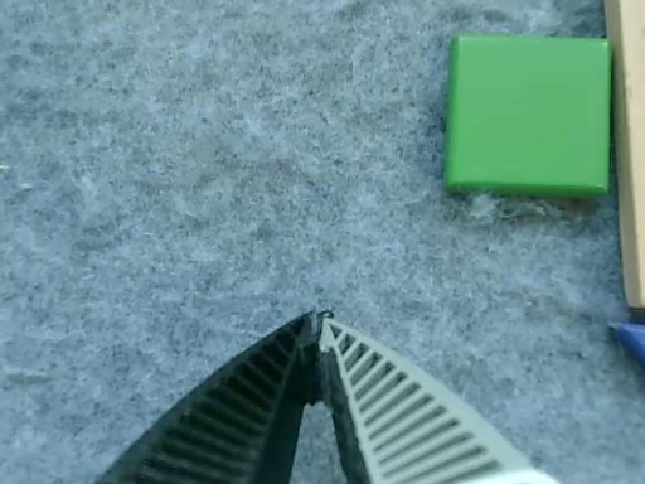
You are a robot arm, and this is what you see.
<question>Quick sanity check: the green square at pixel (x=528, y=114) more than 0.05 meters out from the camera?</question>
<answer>yes</answer>
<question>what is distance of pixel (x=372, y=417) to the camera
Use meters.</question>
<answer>roughly 0.092 meters</answer>
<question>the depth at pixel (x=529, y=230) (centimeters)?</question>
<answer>roughly 12.8 centimeters</answer>
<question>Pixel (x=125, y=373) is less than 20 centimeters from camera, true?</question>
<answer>yes</answer>
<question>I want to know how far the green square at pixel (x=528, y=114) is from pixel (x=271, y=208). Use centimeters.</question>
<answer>roughly 6.2 centimeters</answer>
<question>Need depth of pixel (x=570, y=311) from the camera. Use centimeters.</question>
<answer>roughly 12.5 centimeters</answer>
